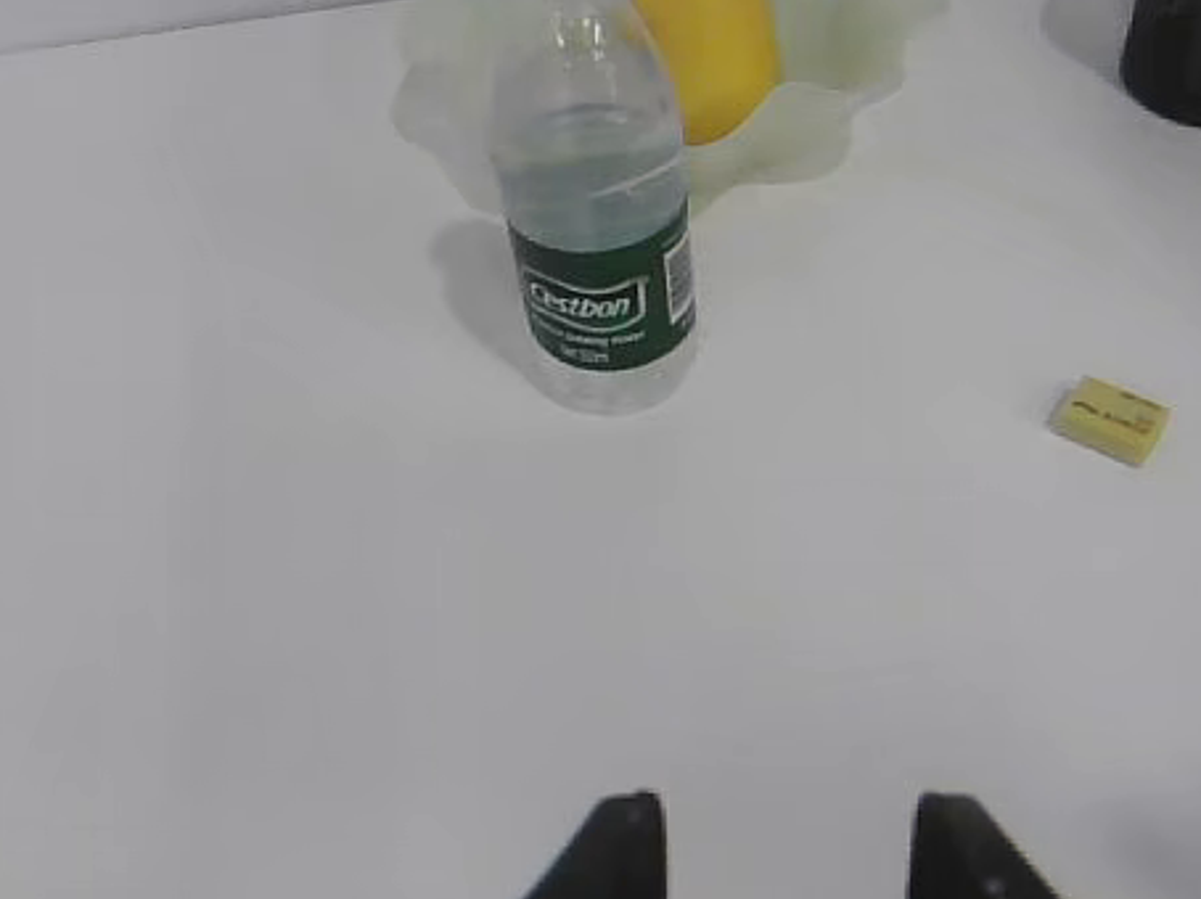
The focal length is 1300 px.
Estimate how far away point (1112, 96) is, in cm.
57.2
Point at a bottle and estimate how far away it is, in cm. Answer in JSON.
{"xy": [585, 128], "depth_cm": 37.8}
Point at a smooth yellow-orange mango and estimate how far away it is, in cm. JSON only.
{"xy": [704, 6], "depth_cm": 52.0}
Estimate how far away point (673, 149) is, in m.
0.398
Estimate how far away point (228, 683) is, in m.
0.402
